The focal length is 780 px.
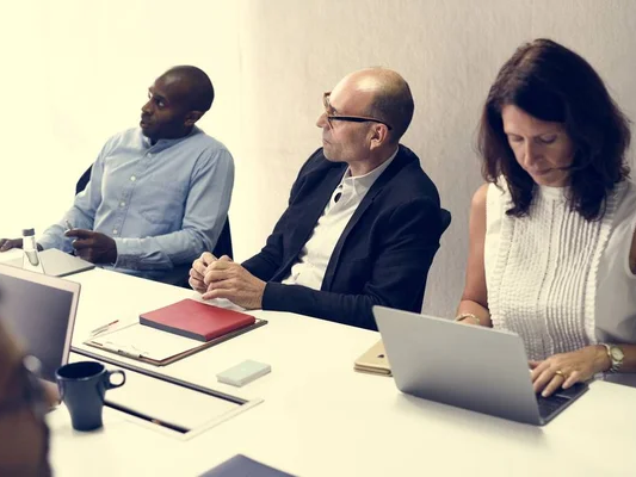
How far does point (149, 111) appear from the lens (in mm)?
2853

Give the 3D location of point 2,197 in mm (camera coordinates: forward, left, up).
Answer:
(4208, 1705, 223)

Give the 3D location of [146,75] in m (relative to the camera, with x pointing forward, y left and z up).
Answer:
(3.89, 0.86, 0.82)

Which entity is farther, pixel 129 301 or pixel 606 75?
pixel 606 75

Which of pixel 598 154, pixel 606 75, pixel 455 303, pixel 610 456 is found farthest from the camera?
pixel 455 303

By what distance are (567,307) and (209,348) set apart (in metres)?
0.81

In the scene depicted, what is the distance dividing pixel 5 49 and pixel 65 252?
184cm

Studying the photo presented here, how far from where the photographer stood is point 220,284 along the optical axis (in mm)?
1980

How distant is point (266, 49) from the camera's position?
3.38 m

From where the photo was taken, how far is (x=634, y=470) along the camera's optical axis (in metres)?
1.17

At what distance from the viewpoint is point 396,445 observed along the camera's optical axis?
1.26m

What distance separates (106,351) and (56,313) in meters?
0.38

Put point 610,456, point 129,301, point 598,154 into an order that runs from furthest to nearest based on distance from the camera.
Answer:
point 129,301 → point 598,154 → point 610,456

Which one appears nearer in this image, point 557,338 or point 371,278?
point 557,338

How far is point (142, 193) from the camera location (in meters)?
2.84

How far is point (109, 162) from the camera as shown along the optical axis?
296cm

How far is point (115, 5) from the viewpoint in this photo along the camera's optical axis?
3916 millimetres

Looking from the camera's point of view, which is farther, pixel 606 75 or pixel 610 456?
pixel 606 75

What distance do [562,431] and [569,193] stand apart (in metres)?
0.67

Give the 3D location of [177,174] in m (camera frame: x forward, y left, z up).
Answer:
(2.82, 0.51, 0.23)

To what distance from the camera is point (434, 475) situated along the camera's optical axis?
3.83ft

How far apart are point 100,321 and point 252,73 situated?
5.98 ft

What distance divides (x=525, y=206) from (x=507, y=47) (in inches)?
39.1
